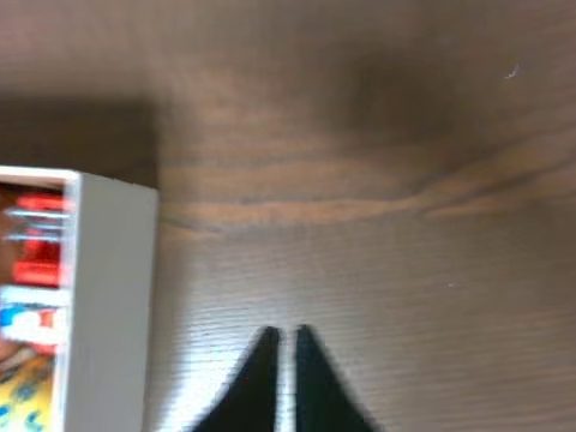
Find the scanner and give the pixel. Scanner not visible.
depth from camera for the container
Measure in centimetres. About 20.4 cm.
Can you estimate how far the point at (235, 45) is from the point at (235, 216)? Measure in centimetres. About 11.8 cm.
